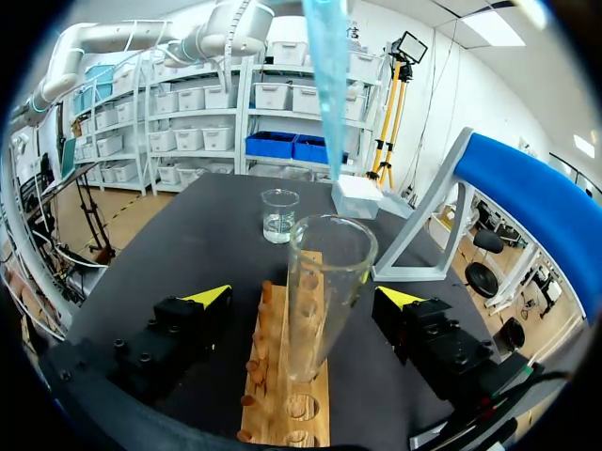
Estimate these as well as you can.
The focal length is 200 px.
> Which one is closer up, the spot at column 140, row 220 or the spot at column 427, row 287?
the spot at column 427, row 287
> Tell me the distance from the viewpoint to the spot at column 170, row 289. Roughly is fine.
approx. 232 millimeters
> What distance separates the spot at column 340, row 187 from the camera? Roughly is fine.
approx. 474 millimeters
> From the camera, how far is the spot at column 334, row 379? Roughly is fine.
approx. 166 millimeters
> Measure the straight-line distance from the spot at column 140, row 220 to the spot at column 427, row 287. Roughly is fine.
approx. 2216 millimeters
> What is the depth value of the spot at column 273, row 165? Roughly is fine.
approx. 2060 millimeters
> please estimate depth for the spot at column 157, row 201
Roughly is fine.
approx. 1797 millimeters
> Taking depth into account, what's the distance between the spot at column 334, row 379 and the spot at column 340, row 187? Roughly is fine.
approx. 404 millimeters
